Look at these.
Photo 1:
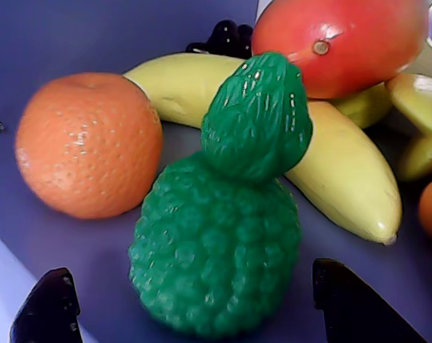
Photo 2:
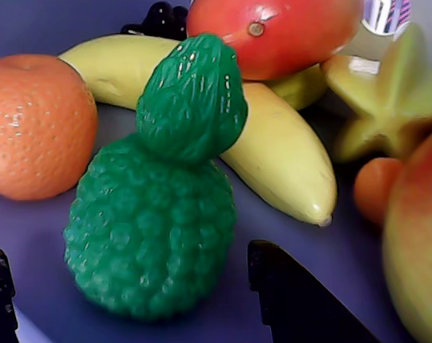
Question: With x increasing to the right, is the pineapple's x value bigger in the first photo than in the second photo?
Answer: yes

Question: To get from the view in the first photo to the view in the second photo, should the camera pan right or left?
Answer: right

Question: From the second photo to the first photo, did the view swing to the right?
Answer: no

